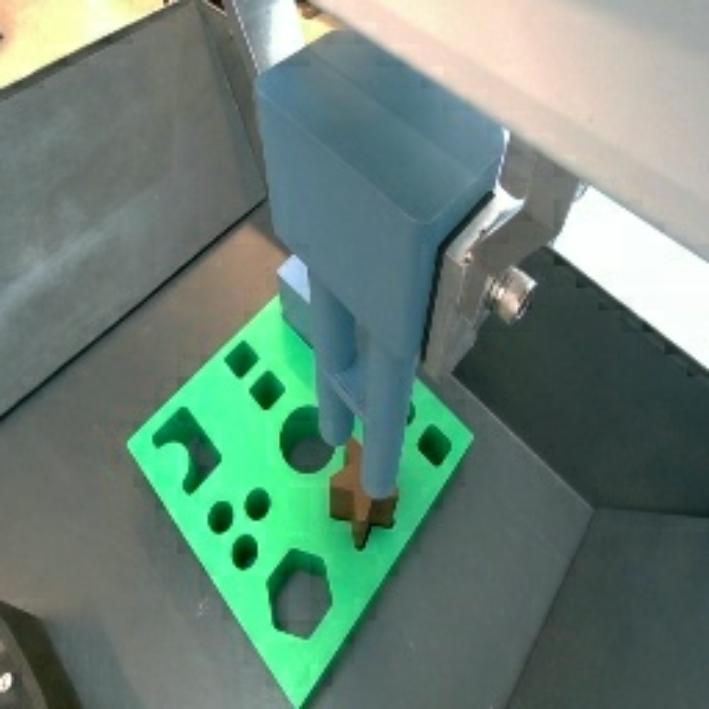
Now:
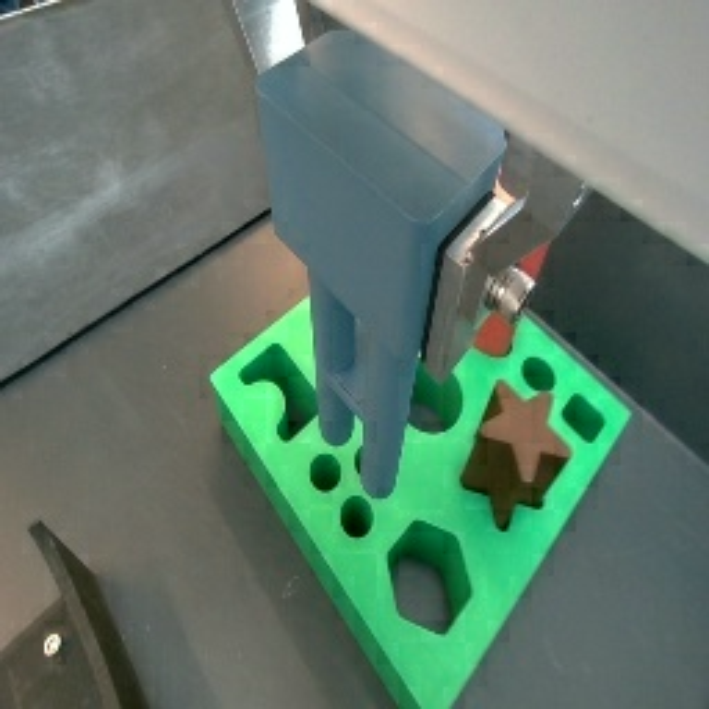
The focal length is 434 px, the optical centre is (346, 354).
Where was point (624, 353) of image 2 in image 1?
[483, 375]
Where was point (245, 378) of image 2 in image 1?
[157, 441]
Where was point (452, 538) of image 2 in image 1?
[320, 560]
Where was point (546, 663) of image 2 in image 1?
[403, 643]
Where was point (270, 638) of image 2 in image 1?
[185, 651]
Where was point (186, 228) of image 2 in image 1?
[109, 294]
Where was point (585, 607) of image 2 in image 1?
[437, 595]
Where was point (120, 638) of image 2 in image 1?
[63, 668]
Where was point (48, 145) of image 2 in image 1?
out of view
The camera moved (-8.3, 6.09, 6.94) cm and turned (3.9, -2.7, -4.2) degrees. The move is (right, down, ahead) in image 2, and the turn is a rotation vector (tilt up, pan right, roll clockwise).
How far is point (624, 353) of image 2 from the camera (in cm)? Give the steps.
Match in image 1: (483, 375)
Lens distortion: small
Corrected for the turn = (483, 375) rotated by (-3.9, 2.7, 4.2) degrees = (504, 416)
Disparity in x = 504 - 624 = -120 px
Pixels from centre = 504 - 346 = 158 px
Depth = (focal length · move right - pixels from centre · move ahead) / disparity = (434 · (-8.3) - 158 · 6.94) / (-120) = (-3602.2 - 1096.52) / (-120) = -4698.72 / (-120) = 39.2 cm
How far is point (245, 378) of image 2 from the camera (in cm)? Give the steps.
Match in image 1: (157, 441)
Lens distortion: small, but non-square pixels can throw off triangulation
Depth ≈ 33.9 cm
